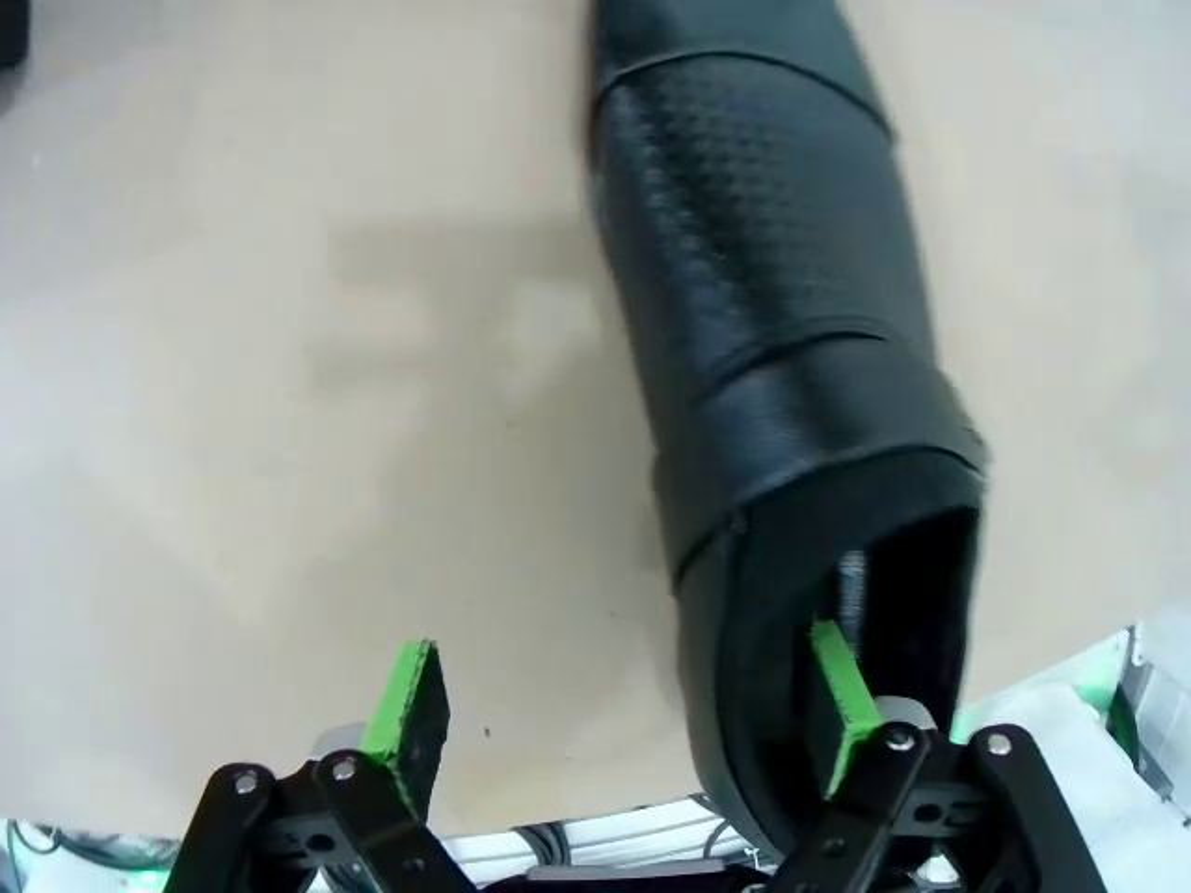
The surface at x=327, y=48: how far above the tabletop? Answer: Around 0.000 m
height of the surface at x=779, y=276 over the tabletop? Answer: Around 0.063 m
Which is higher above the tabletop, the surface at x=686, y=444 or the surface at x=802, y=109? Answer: The surface at x=686, y=444
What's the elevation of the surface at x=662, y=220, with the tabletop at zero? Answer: Around 0.045 m
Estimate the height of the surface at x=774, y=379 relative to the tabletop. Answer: Around 0.077 m
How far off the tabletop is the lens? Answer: Around 0.183 m
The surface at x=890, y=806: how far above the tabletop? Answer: Around 0.127 m
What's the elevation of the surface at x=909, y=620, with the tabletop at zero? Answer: Around 0.076 m
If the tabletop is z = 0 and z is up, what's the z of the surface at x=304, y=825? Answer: Around 0.113 m
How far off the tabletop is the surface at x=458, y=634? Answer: Around 0.000 m
